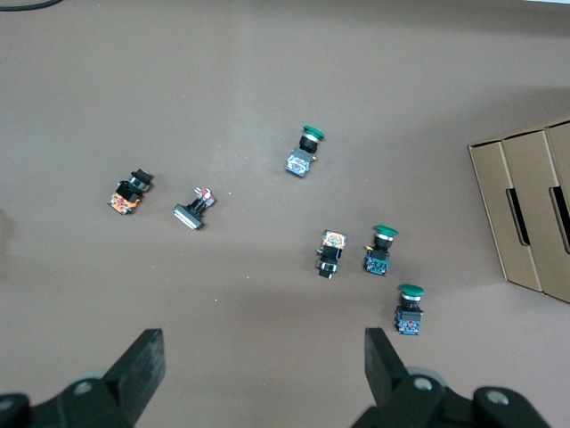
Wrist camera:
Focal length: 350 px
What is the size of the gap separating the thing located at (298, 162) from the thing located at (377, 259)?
5.6 in
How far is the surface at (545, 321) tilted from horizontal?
0°
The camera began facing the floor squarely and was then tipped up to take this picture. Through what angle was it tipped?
3°
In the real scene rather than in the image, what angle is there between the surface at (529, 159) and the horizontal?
89°
